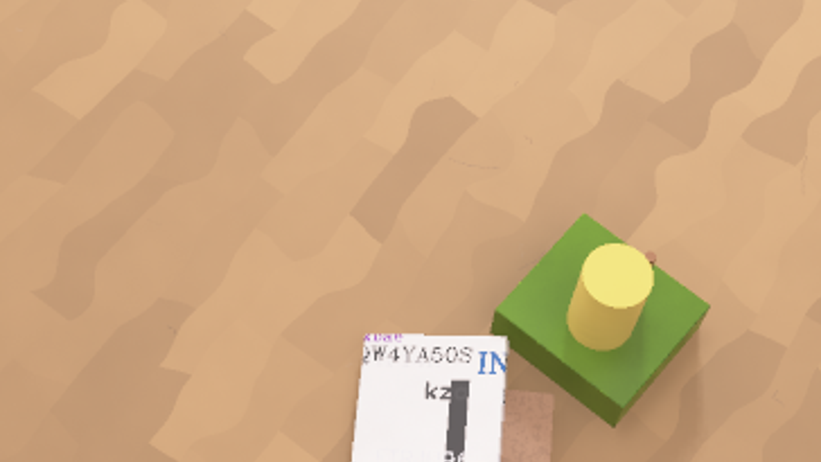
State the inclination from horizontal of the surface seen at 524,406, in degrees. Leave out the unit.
0
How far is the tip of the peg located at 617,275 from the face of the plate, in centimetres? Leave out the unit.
5.1
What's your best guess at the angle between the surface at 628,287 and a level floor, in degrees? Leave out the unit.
0
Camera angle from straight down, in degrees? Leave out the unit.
27
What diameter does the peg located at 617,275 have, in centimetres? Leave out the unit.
3.2
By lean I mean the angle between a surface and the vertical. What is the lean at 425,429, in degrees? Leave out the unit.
78
